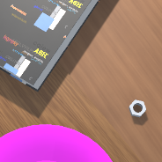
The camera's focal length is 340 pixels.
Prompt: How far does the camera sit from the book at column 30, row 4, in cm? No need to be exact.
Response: 37 cm.

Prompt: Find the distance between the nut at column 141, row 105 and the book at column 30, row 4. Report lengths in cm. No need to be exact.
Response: 16 cm.

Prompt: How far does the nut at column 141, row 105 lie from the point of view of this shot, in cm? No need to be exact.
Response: 36 cm.

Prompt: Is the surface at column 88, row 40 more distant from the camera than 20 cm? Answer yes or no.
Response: Yes.

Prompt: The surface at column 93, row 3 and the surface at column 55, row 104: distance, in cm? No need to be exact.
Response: 12 cm.

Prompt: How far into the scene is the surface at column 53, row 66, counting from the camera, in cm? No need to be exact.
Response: 38 cm.

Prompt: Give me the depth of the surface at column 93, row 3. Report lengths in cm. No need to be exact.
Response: 39 cm.

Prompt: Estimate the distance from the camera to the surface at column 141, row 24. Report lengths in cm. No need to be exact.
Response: 39 cm.

